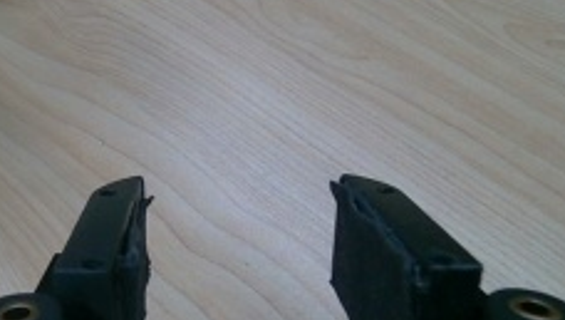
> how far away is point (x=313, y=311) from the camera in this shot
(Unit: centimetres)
19.6 cm
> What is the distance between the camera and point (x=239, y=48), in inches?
10.9 in
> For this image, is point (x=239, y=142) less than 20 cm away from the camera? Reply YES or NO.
NO
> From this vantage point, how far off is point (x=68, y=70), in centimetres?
27.0 cm
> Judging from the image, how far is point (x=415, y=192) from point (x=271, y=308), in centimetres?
7.6 cm
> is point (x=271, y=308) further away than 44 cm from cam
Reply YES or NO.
NO
